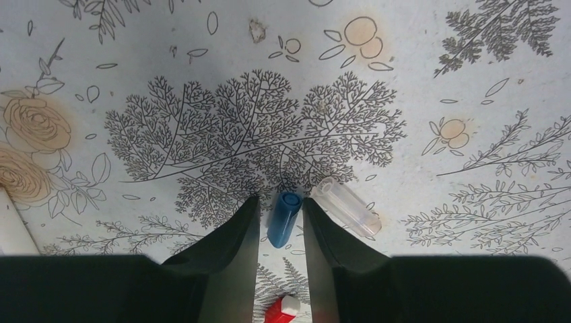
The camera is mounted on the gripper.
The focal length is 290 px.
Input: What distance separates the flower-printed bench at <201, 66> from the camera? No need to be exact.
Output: 11 centimeters
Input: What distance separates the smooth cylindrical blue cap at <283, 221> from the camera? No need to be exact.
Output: 15 centimeters
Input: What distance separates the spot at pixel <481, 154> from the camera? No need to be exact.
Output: 13 centimeters
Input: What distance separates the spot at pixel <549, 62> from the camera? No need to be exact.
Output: 11 centimeters
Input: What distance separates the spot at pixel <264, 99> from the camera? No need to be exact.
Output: 12 centimeters
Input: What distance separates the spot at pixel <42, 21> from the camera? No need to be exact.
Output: 10 centimeters
